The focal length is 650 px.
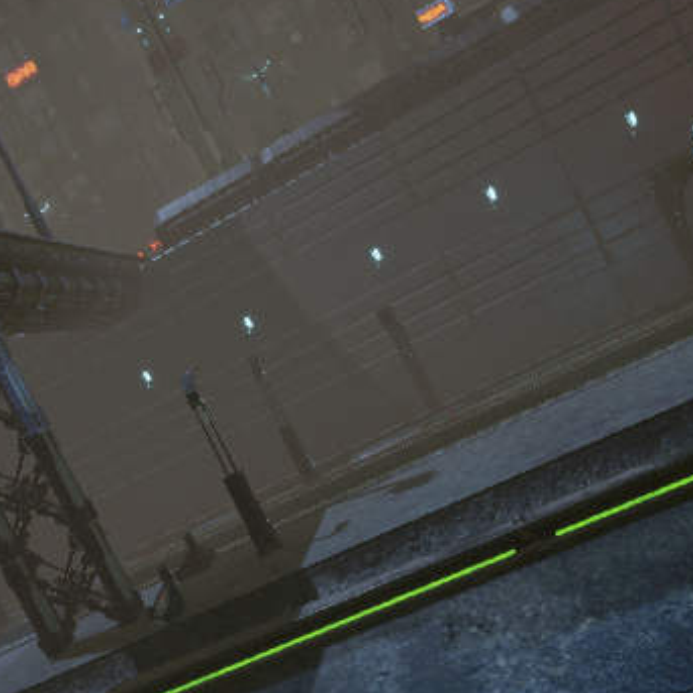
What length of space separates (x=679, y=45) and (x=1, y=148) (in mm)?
26444

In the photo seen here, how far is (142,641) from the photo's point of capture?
51.4ft

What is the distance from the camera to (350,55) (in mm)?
39764

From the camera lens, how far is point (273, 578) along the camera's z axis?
50.4 feet

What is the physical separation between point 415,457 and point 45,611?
12.2 m

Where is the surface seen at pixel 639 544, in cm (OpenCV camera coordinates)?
(508, 349, 1134)

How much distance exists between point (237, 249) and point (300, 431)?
8865 mm

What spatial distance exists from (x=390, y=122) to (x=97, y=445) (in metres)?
20.4

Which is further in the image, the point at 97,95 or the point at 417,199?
the point at 97,95

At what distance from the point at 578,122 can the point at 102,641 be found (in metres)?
26.3

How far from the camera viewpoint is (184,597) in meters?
17.6

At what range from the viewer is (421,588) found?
42.8 ft

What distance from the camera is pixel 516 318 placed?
28795 mm

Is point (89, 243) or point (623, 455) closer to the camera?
point (623, 455)

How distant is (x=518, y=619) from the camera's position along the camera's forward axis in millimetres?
10714

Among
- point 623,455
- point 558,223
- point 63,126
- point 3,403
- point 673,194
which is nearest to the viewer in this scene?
point 623,455

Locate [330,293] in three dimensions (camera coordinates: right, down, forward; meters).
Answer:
(-0.82, -2.28, 29.57)

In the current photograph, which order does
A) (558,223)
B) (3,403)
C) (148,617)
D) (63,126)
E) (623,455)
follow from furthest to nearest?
(63,126) → (3,403) → (558,223) → (148,617) → (623,455)

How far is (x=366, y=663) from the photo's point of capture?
1154 cm

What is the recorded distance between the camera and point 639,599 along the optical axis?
32.0ft

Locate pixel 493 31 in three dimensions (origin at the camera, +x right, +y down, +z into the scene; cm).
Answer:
(613, -1320, 2871)

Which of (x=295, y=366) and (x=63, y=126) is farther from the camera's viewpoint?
(x=63, y=126)

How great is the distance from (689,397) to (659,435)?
3.65 ft
